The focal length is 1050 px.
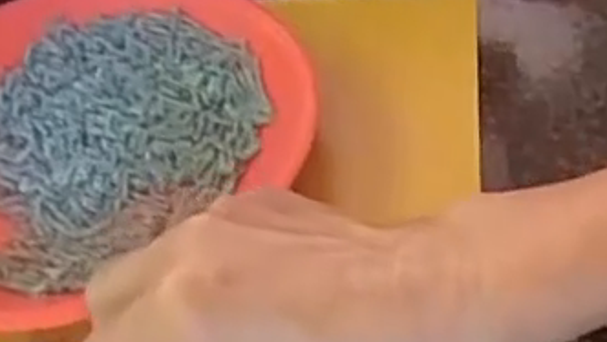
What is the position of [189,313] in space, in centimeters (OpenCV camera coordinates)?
(-3.3, 4.1, 30.8)

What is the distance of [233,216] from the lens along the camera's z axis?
0.328m

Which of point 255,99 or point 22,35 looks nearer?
point 255,99

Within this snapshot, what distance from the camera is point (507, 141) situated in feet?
3.817

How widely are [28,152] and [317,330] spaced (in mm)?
204

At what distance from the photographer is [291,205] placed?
0.339m

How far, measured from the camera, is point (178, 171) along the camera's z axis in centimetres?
43.9

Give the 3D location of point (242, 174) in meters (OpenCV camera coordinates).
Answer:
(-0.025, 0.001, 0.435)

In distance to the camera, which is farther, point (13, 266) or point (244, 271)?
point (13, 266)

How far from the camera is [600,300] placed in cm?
30.7

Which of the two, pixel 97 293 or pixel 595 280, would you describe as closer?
pixel 595 280

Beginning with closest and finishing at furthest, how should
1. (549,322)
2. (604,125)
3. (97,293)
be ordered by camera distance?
(549,322) < (97,293) < (604,125)

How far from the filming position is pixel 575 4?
51.94 inches

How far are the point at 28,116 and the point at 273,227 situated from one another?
19.1 centimetres

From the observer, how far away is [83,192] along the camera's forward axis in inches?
17.21

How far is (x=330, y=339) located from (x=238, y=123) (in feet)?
0.549

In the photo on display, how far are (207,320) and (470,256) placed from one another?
7.9 centimetres

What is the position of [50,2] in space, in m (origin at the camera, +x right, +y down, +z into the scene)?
(-0.122, -0.081, 0.512)

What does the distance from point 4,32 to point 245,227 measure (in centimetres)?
24.3

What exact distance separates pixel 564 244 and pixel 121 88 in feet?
0.774

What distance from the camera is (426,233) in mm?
316

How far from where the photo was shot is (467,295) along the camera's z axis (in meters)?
0.305

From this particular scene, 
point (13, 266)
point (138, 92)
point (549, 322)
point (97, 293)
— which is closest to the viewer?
point (549, 322)
